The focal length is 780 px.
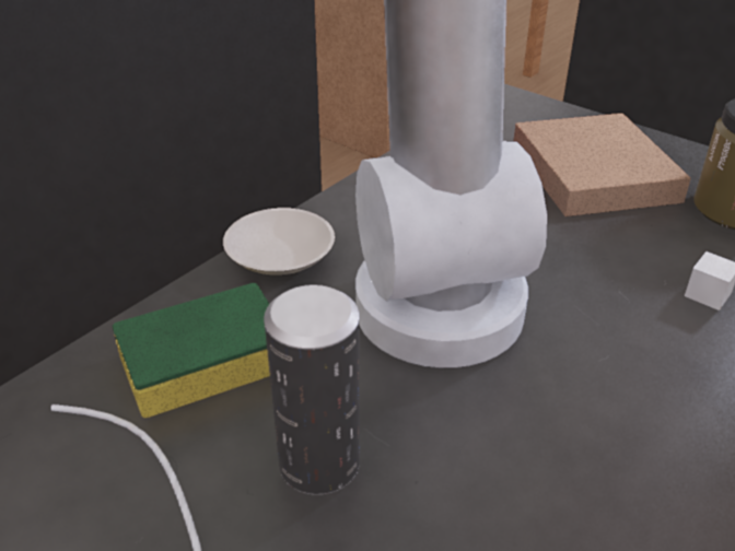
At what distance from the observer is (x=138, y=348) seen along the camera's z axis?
1.830ft

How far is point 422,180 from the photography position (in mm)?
536

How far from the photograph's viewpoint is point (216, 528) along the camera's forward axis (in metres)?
0.479

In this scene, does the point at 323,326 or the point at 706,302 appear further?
the point at 706,302

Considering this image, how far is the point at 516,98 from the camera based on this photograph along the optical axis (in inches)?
38.39

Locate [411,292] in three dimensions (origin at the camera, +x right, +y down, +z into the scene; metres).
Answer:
(0.032, 0.012, 0.562)

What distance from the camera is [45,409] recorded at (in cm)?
55.7

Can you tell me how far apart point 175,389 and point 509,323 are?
24.7cm

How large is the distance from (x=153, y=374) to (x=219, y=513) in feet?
0.357

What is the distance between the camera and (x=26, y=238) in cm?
94.0

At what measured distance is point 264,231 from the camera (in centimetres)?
72.3

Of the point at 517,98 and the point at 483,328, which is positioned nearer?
the point at 483,328

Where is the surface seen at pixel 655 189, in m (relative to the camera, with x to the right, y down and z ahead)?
(0.286, -0.085, 0.761)

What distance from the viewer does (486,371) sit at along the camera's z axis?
1.926ft

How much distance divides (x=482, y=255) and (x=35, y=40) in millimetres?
588

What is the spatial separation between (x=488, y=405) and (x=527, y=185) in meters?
0.160

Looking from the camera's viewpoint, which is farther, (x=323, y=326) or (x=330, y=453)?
(x=330, y=453)
